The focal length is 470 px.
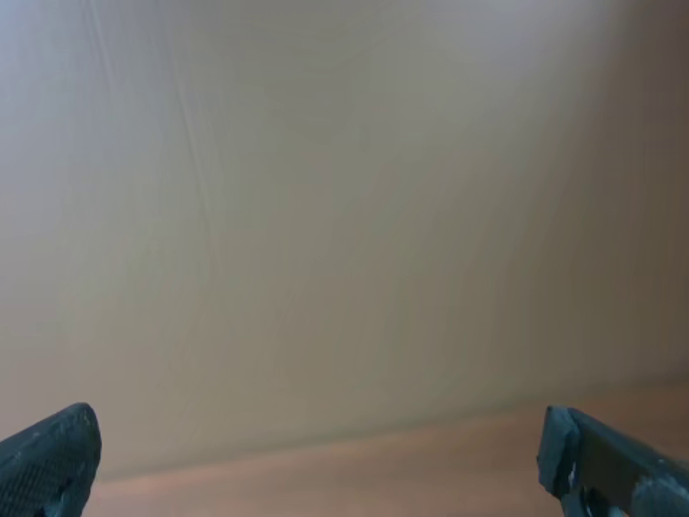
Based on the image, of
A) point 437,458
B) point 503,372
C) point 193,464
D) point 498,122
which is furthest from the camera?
point 193,464

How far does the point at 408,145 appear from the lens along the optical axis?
2.001ft

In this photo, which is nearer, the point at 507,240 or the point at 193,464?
the point at 507,240

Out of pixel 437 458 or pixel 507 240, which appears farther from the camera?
pixel 507 240

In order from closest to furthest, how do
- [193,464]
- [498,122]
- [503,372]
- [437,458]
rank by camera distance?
[437,458], [498,122], [503,372], [193,464]

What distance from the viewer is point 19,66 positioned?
627 millimetres

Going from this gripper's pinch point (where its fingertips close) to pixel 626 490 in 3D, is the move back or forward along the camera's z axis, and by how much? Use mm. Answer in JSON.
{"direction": "back", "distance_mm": 21}

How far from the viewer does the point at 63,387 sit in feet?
2.235

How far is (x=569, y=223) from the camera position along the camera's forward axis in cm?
61.0

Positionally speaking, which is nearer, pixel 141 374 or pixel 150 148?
pixel 150 148

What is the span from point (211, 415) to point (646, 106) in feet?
2.334

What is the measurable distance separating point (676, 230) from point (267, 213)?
528 mm

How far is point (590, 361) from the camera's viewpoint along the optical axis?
0.630m

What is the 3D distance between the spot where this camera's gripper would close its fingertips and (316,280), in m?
0.545

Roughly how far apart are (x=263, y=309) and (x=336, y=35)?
377 mm

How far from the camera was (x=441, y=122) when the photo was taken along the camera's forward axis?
0.604 meters

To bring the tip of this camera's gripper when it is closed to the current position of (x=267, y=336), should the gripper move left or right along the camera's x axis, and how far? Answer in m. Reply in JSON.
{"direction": "left", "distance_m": 0.105}

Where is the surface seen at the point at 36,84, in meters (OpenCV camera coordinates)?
(-0.430, -0.244, 0.628)

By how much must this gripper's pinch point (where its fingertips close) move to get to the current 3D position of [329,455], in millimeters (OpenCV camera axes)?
(-17, 231, 532)

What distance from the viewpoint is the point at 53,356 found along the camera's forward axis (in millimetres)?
676

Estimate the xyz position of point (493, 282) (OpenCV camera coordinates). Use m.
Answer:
(0.196, 0.031, 0.625)

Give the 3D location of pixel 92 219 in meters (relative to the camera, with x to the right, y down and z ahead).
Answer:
(-0.359, -0.056, 0.647)

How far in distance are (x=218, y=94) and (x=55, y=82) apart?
23.5 cm

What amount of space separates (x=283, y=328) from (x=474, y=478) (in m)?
0.302

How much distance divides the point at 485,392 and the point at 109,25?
2.346 ft

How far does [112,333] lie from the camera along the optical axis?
2.187ft

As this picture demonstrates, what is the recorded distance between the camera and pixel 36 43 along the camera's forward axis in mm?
622
